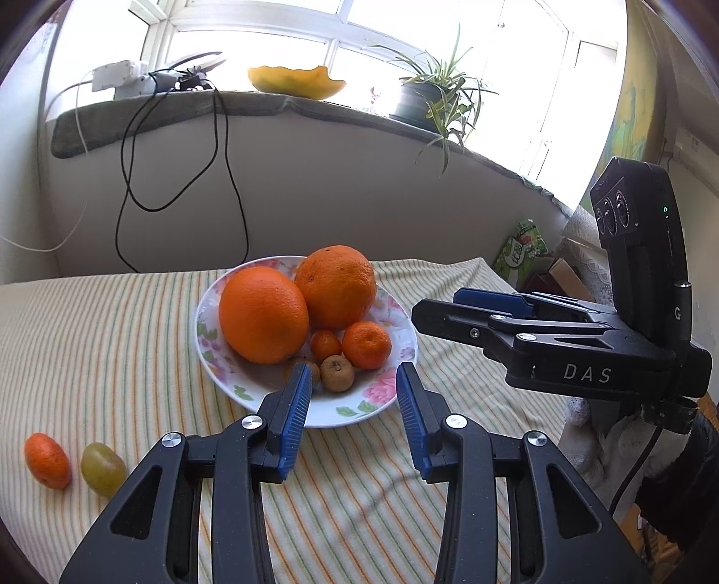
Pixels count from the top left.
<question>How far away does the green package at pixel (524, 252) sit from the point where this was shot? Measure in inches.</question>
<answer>28.4 in.</answer>
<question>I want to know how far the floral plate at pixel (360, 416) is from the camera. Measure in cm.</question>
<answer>16.0 cm.</answer>
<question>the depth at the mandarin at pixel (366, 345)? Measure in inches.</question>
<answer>7.8 in.</answer>
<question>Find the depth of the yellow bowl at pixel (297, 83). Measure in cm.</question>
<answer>34.3 cm.</answer>
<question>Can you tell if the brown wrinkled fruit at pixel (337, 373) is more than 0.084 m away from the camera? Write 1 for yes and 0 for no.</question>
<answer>1</answer>
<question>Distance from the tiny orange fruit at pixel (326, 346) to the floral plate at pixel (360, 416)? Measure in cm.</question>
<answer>6.5 cm.</answer>
